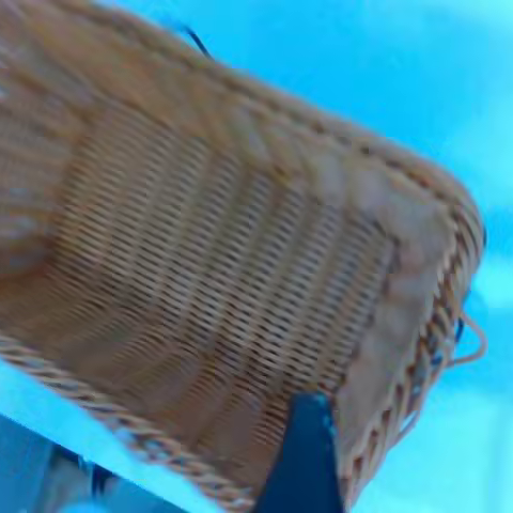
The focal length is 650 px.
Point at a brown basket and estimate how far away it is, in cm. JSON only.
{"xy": [196, 267], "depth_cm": 44.3}
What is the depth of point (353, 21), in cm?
42.2
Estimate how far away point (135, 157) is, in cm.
45.3
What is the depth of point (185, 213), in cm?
44.4
